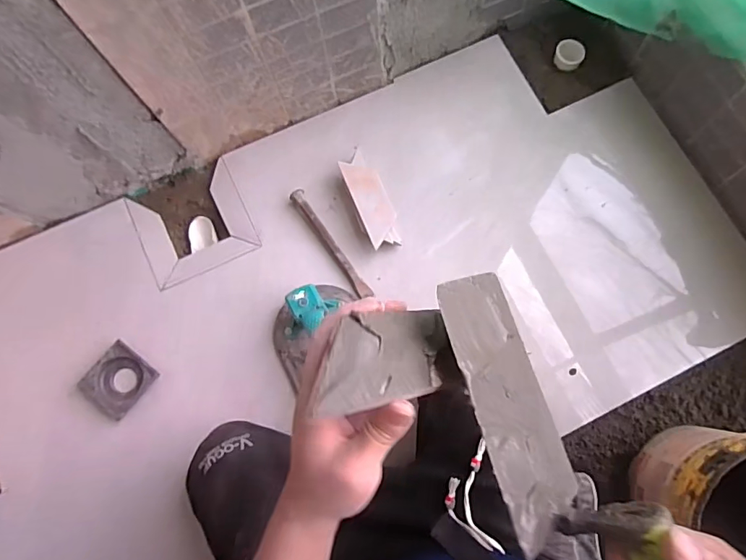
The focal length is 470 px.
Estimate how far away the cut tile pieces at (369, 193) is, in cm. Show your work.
Endpoints: (355, 149), (396, 245)
Real size: about 18.9 cm
Apparent size = sqrt((396 - 355)^2 + (245 - 149)^2) = 104 px
Depth = focal length * real size / apparent size = 470 * 18.9 / 104 = 85.4 cm
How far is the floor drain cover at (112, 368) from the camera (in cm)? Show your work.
Endpoints: (139, 355), (94, 407)
Real size: about 11.4 cm
Apparent size = sqrt((139 - 94)^2 + (407 - 355)^2) = 69 px
Depth = focal length * real size / apparent size = 470 * 11.4 / 69 = 77.7 cm
